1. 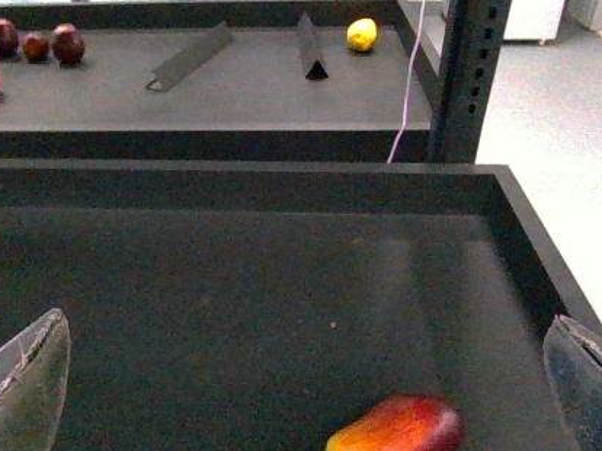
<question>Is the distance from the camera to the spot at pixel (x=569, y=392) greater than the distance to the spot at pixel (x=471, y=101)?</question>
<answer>no</answer>
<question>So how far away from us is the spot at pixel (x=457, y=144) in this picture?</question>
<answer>81.6 centimeters</answer>
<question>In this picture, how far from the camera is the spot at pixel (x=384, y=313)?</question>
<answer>67.8 centimeters</answer>
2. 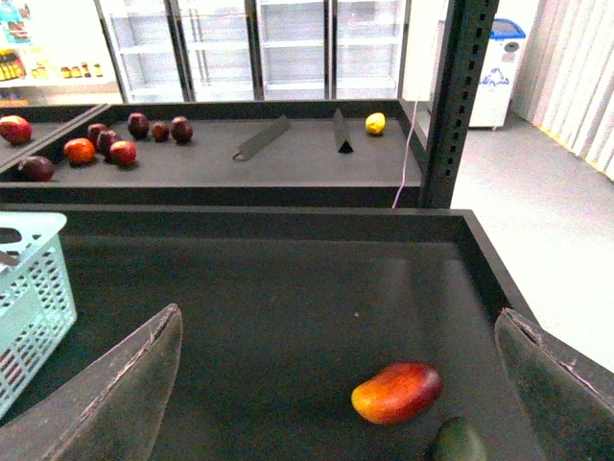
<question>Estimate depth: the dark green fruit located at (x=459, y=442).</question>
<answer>41.3 centimeters</answer>
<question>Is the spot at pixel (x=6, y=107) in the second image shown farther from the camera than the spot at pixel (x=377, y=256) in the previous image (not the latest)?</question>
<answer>yes</answer>
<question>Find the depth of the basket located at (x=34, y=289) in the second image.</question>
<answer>52.4 centimeters</answer>
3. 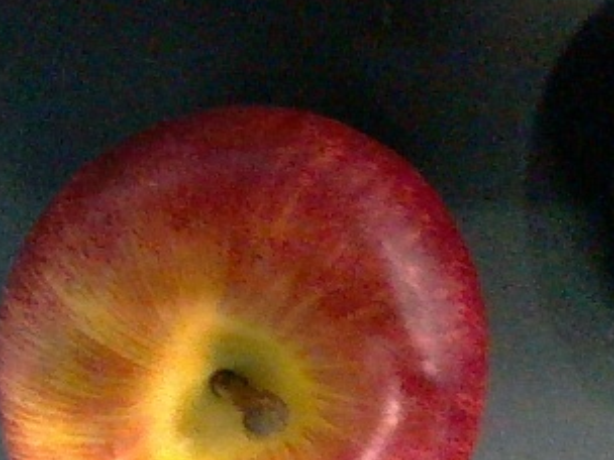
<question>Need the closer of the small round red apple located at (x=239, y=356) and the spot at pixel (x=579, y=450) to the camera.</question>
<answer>the small round red apple located at (x=239, y=356)</answer>
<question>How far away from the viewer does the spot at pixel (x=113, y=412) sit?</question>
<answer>10.5 centimeters</answer>
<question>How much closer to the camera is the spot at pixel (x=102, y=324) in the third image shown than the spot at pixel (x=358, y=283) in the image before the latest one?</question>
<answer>61.2 centimeters</answer>
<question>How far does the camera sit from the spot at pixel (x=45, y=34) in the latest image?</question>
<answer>17.0 centimeters</answer>
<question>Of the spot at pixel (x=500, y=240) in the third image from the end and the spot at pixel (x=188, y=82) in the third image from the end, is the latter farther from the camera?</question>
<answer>yes</answer>
